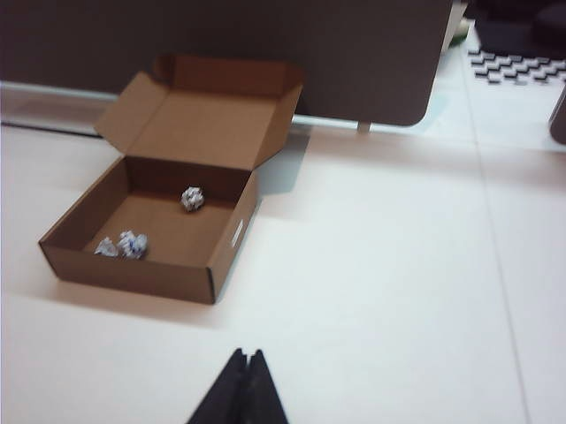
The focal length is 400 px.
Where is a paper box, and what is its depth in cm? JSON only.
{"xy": [199, 124], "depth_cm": 64.6}
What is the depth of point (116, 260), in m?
0.439
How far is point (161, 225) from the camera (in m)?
0.563
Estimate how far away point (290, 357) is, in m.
0.417
